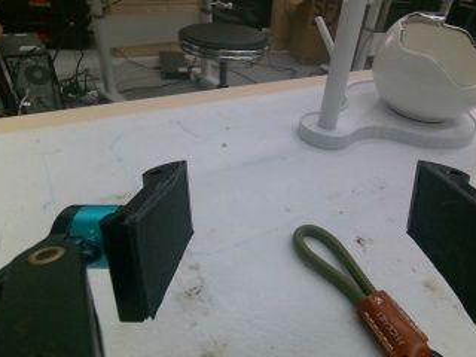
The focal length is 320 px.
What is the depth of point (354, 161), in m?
0.315
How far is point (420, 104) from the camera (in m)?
0.352
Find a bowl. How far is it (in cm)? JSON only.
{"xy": [435, 73], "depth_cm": 32.2}
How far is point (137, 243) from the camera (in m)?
0.070
